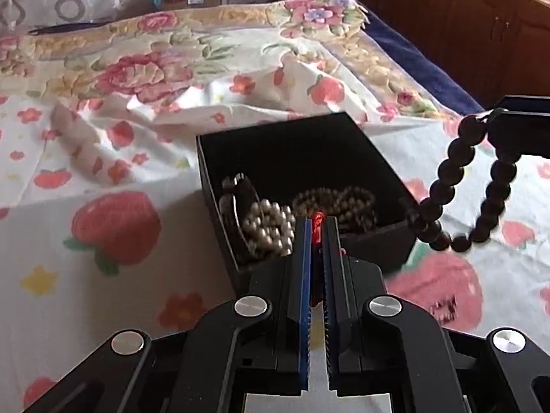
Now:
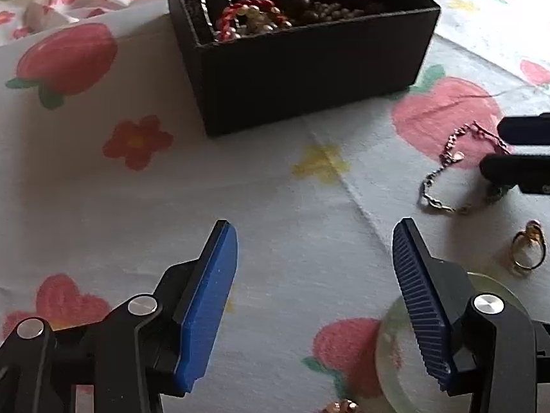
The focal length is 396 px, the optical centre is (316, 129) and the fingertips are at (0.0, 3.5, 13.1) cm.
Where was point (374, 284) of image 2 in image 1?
out of view
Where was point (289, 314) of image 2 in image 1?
out of view
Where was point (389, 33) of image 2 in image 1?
[382, 240]
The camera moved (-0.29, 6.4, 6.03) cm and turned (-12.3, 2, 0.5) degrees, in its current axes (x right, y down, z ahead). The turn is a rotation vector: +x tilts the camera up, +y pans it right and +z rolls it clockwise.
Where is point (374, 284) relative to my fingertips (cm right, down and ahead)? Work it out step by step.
Same point in image 1: out of view, so can't triangulate
Depth ≈ 15.1 cm
Right of the camera ≈ 2.4 cm
Down from the camera ≈ 6.3 cm
From the fingertips = (right, down, depth) − fingertips = (2.4, 6.3, 15.1) − (0.0, 3.5, 13.1) = (2.4, 2.8, 2.0) cm
Would the fingertips close on that exact spot? no
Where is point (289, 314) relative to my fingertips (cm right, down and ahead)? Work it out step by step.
Same point in image 1: out of view, so can't triangulate
Depth ≈ 13.9 cm
Right of the camera ≈ -1.0 cm
Down from the camera ≈ 7.0 cm
From the fingertips = (right, down, depth) − fingertips = (-1.0, 7.0, 13.9) − (0.0, 3.5, 13.1) = (-1.0, 3.5, 0.8) cm
Would the fingertips close on that exact spot? no
